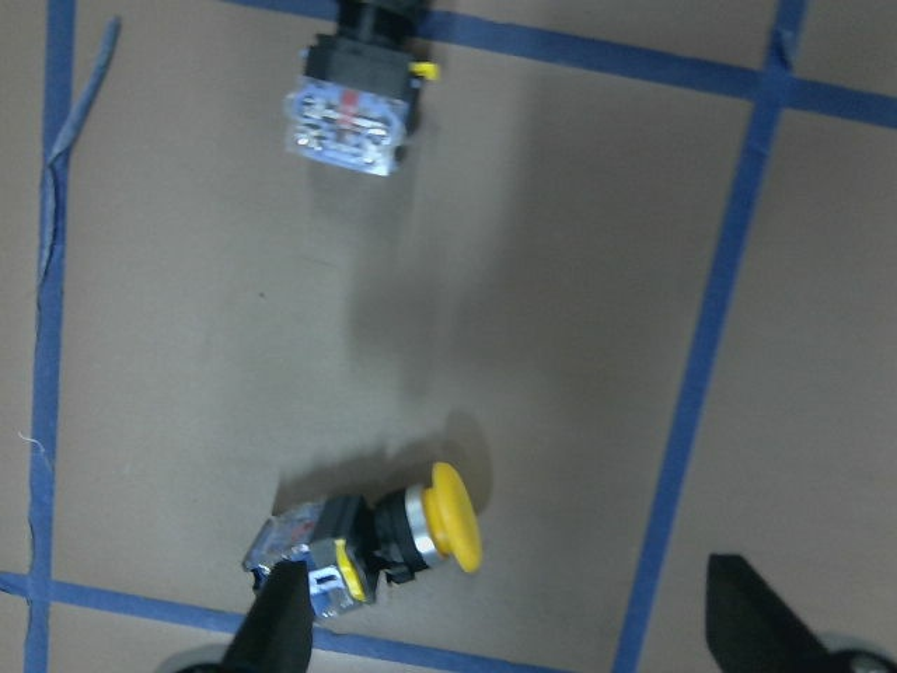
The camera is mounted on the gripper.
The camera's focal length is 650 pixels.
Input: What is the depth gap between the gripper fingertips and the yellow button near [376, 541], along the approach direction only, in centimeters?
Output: 6.5
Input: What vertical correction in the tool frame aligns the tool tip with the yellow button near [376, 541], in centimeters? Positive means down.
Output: 2.1
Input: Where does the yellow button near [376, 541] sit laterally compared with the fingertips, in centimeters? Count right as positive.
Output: -3.9
